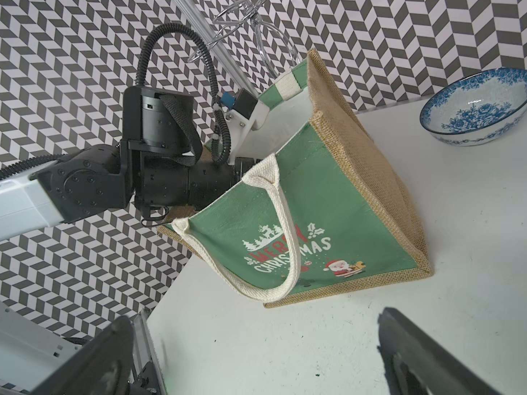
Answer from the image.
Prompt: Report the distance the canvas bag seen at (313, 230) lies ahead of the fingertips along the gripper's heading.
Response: That'd be 15.9 centimetres.

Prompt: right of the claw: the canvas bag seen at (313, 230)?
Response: yes

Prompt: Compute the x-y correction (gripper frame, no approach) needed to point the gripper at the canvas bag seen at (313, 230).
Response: It's 7.9 centimetres to the right and 7.1 centimetres down.

